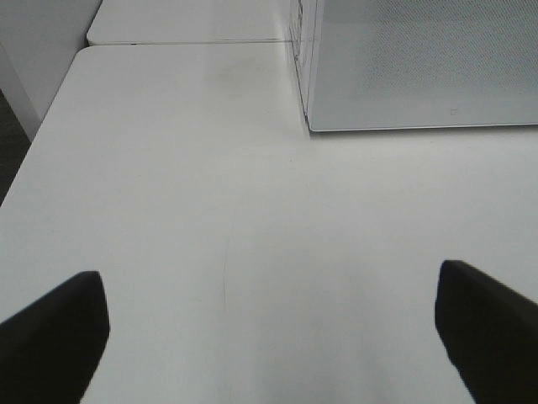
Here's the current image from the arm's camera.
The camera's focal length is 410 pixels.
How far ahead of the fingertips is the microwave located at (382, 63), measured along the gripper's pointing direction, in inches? The microwave located at (382, 63): 14.4 inches.
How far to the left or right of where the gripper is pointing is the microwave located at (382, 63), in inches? 5.1 inches to the right or so.
